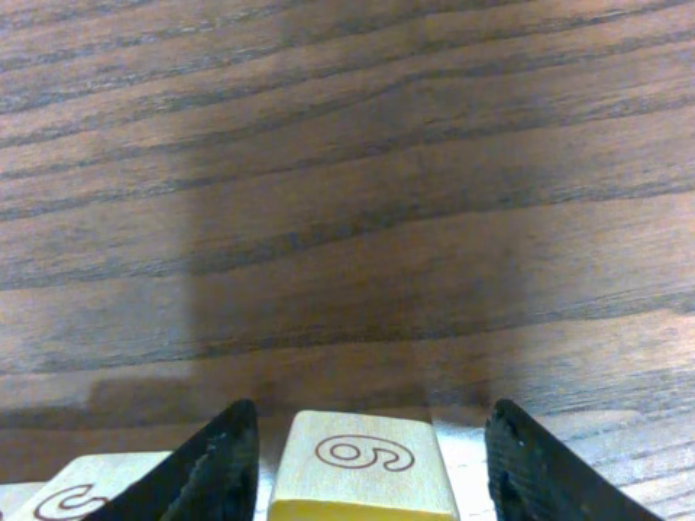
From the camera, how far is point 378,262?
0.314 ft

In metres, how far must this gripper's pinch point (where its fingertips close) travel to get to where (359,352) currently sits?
0.015

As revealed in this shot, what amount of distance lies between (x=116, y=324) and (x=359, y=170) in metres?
0.059

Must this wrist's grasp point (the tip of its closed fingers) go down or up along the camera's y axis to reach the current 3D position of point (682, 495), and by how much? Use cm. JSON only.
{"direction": "down", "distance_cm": 1.9}

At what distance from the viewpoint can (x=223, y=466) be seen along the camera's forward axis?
0.075 metres

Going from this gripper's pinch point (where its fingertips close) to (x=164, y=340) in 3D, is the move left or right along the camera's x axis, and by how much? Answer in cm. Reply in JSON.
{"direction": "left", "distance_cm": 4.1}

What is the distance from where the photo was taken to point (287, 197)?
9.5cm

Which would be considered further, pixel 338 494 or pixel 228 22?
pixel 228 22

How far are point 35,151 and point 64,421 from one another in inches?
2.22

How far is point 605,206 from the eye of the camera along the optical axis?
0.306ft

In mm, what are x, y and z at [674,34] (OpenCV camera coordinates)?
(64, -44, 89)

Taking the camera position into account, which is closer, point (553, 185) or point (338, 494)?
point (338, 494)

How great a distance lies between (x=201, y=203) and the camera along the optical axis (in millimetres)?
95

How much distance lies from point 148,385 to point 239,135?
55mm

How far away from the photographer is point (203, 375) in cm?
10.0

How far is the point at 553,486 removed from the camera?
0.062 meters

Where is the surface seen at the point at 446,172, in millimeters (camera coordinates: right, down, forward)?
(20, -17, 93)

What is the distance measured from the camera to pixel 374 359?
98 mm

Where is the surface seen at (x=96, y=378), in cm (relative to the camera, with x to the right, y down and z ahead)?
(-5.3, 2.5, 10.0)

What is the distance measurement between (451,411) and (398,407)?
0.011 meters

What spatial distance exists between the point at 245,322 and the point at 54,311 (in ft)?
0.129

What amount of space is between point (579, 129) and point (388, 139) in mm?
38

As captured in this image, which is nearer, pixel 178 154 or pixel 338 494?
pixel 338 494

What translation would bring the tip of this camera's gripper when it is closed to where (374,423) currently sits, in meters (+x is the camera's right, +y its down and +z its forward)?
(0.002, -0.002, -0.004)

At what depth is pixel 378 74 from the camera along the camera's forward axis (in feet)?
0.299
